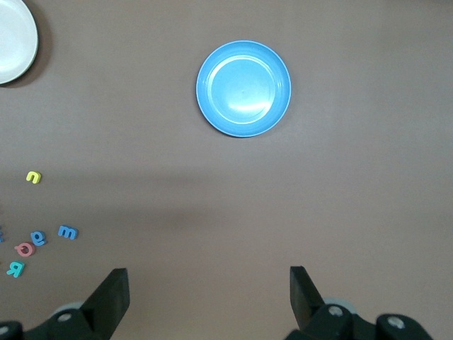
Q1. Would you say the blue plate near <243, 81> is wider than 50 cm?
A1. no

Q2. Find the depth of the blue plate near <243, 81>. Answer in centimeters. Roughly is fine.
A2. Its depth is about 59 cm.

